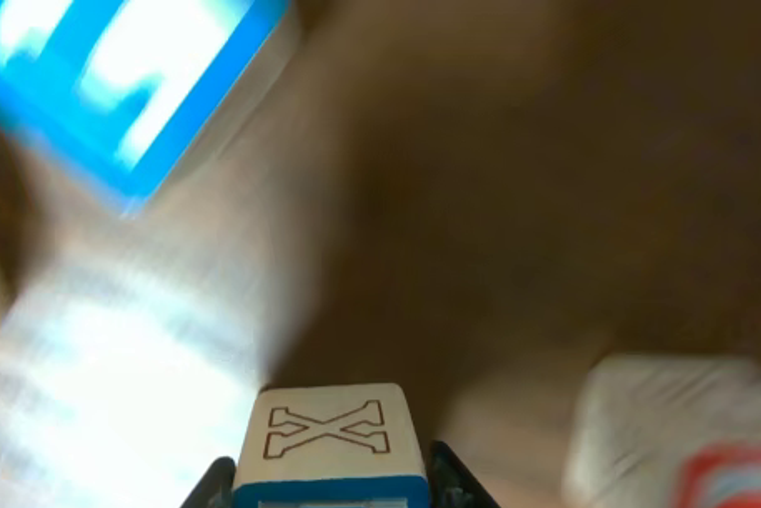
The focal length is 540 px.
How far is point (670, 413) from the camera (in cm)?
8.9
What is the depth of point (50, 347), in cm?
10.7
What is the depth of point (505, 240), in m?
0.098
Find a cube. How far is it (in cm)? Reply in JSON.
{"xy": [330, 485], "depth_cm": 7.9}
